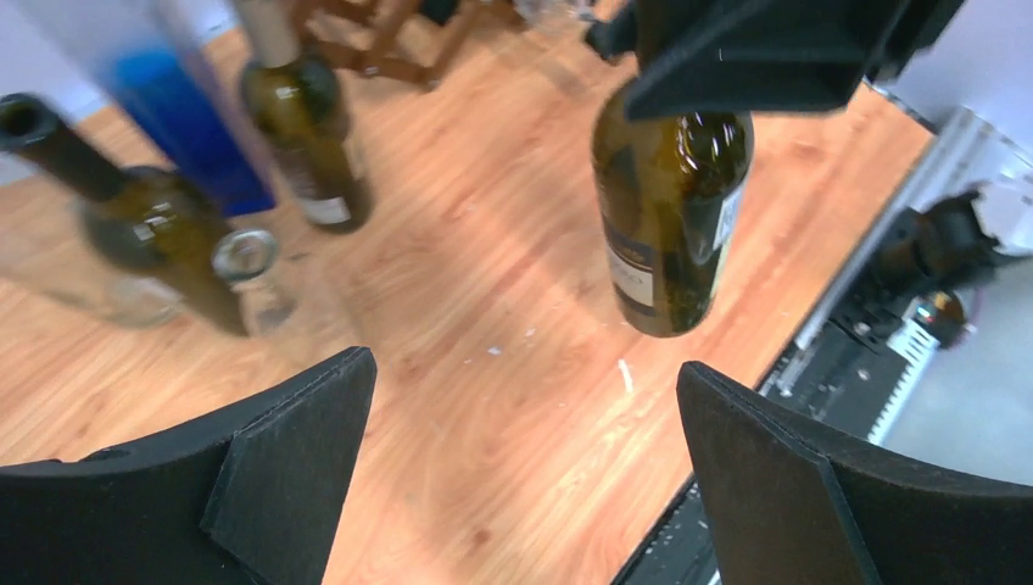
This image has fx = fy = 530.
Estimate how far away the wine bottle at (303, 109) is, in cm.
37.9
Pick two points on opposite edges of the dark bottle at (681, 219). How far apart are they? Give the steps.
Actual size ~ 7.1 cm
Endpoints: (598, 197), (731, 233)
Apparent size = sqrt((731 - 598)**2 + (233 - 197)**2) = 138 px
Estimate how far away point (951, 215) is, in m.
0.49
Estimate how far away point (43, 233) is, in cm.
34.1
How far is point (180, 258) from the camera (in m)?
0.34
